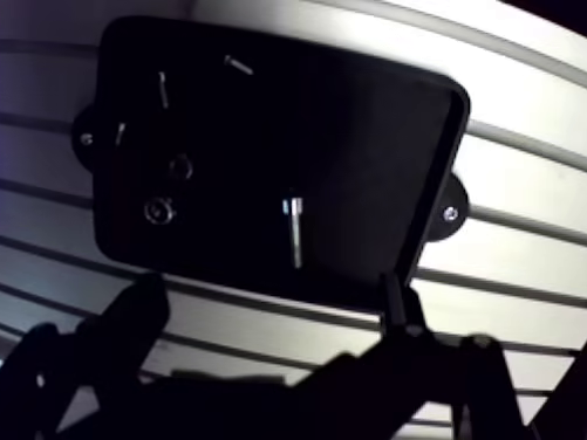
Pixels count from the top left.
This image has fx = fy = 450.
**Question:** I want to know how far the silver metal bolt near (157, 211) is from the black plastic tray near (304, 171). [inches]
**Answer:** 3.6 inches

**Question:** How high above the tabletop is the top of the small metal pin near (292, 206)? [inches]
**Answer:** 0.7 inches

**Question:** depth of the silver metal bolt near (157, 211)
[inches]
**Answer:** 9.9 inches

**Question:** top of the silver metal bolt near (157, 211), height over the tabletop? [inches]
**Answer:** 0.7 inches

